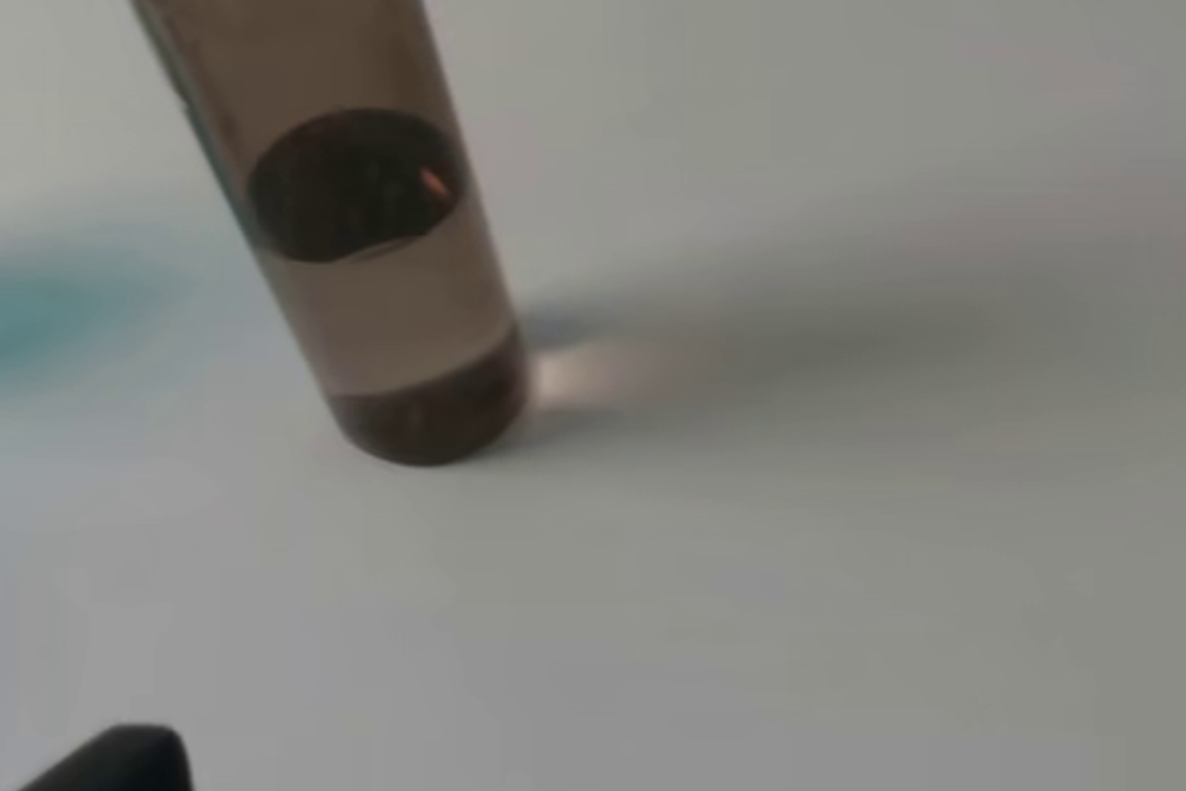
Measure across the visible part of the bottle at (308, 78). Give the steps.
Real span ≈ 5.7 cm
Endpoints: (198, 132), (424, 23)
Span in pixels = √((424 - 198)² + (132 - 23)²) = 251 px
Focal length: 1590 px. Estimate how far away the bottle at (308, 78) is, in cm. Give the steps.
Distance from the camera = focal length × real span / span in pixels = 1590 × 5.7 / 251 = 36.1 cm
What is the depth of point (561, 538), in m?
0.440
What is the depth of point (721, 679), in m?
0.408
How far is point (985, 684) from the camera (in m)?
0.402
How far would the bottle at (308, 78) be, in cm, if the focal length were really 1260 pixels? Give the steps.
Distance from the camera = focal length × real span / span in pixels = 1260 × 5.7 / 251 = 28.6 cm
